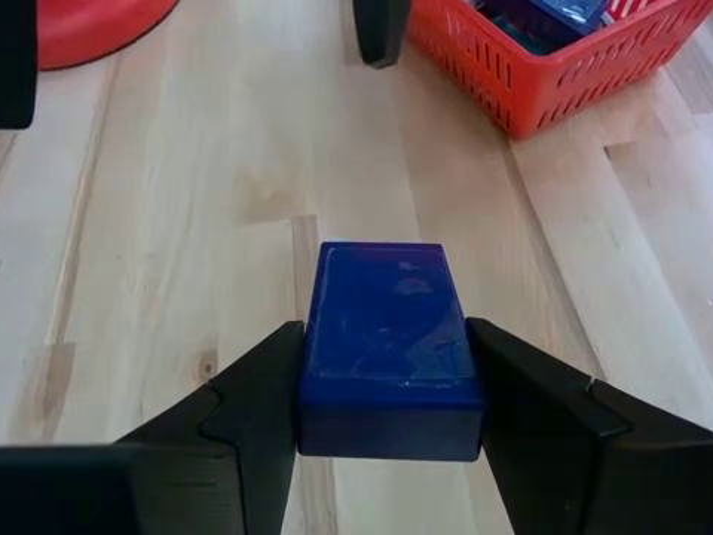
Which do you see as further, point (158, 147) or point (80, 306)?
point (158, 147)

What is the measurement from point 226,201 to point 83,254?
7.3 centimetres

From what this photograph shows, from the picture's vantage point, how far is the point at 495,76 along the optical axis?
20.7 cm

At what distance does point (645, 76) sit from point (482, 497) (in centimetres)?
20.8

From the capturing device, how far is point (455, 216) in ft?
0.69

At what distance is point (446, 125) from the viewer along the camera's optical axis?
237mm

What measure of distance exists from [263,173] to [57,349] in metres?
0.12

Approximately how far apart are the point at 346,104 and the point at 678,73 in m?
0.16

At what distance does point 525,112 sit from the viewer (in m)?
0.21

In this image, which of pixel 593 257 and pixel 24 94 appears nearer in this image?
pixel 24 94

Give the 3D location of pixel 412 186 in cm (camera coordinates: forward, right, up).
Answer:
(22.2, 2.5, 3.7)

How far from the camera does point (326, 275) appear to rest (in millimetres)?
115

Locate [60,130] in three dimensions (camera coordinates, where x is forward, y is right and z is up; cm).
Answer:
(27.7, -17.3, 8.0)

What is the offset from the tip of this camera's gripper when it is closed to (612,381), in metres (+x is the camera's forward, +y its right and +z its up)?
(0.060, 0.080, -0.022)

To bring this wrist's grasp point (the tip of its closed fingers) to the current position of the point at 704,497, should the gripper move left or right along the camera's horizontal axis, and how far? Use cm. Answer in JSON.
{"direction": "right", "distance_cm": 2.3}

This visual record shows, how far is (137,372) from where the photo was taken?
0.641 ft

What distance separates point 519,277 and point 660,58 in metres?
0.13

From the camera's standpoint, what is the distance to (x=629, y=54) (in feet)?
0.66

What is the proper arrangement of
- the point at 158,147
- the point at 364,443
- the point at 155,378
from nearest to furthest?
the point at 364,443, the point at 155,378, the point at 158,147

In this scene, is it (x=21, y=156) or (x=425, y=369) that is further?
(x=21, y=156)

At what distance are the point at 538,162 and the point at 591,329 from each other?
0.08m

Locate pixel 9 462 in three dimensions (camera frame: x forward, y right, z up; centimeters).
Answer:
(3.4, -2.5, -1.4)

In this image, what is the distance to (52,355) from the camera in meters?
0.20

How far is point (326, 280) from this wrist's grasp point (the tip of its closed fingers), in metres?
0.02

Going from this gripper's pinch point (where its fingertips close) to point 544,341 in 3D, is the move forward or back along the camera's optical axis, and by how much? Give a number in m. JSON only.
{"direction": "forward", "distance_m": 0.070}

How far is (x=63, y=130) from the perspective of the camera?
27.6cm

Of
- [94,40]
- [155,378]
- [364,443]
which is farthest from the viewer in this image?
[94,40]
